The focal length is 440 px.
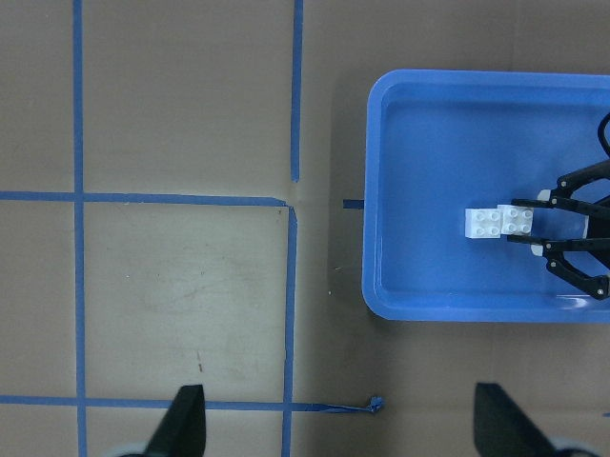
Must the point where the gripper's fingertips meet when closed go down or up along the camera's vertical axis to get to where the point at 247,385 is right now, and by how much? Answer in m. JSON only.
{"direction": "down", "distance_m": 0.124}

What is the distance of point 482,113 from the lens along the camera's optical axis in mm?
491

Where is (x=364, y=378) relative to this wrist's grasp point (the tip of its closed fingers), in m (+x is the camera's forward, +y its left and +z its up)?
(0.357, -0.054, -0.116)

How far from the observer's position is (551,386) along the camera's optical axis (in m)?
0.520

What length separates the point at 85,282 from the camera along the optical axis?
506mm

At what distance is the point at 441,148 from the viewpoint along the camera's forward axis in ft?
1.622

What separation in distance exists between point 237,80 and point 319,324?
0.290 meters

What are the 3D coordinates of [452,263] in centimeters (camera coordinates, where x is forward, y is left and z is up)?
(50.5, -16.5, -3.8)

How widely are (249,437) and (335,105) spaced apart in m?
0.399

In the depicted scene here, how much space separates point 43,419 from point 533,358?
58.0 cm

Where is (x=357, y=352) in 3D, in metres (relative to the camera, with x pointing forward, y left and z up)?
(0.515, -0.059, -0.143)

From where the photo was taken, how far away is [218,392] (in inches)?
20.38

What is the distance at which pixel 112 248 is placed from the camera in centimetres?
50.2

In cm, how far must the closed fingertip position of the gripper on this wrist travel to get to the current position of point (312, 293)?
34.9

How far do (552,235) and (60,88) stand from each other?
1.888 ft

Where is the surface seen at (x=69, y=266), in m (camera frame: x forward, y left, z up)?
(0.504, 0.272, -0.041)

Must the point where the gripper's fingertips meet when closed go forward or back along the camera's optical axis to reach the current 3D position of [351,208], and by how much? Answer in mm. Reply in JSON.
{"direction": "forward", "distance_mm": 340}

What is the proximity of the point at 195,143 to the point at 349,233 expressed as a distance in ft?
0.656

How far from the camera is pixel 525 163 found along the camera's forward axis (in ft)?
1.629

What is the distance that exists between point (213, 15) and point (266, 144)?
0.150 metres

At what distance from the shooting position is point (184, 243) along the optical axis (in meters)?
0.503

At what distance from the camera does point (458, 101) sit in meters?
0.489
